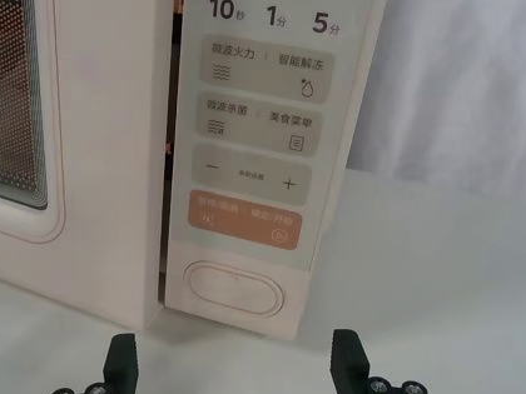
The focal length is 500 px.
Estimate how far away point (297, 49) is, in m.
0.207
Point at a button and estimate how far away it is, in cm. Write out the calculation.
Pixel: (234, 290)
Edge pixels: (185, 275), (283, 301)
Span in the image = √((283 − 185)² + (301 − 275)²) = 101 px
Physical span ≈ 5.6 cm
Depth = focal length × physical span ÷ span in the image = 500 × 5.6 ÷ 101 = 27.7 cm
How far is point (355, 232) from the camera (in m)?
0.420
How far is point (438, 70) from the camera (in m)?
0.530
